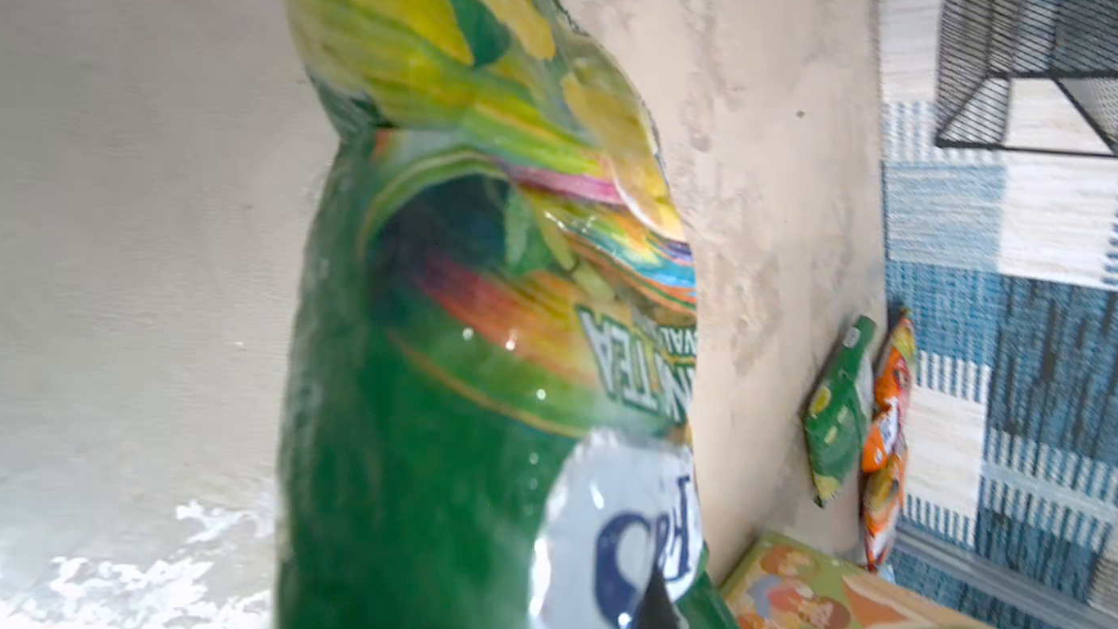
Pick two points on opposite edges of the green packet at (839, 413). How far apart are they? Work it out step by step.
True size: about 17.2 cm
Opposite edges: (815, 488), (870, 318)
Apparent size = sqrt((870 - 815)^2 + (488 - 318)^2) = 179 px
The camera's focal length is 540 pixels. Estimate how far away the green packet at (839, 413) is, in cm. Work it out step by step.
Distance = focal length * true size / apparent size = 540 * 17.2 / 179 = 51.9 cm
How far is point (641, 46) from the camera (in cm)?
27.8
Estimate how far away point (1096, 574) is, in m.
0.757
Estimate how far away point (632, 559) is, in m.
0.072
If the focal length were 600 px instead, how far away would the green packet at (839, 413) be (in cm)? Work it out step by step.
Distance = focal length * true size / apparent size = 600 * 17.2 / 179 = 57.7 cm
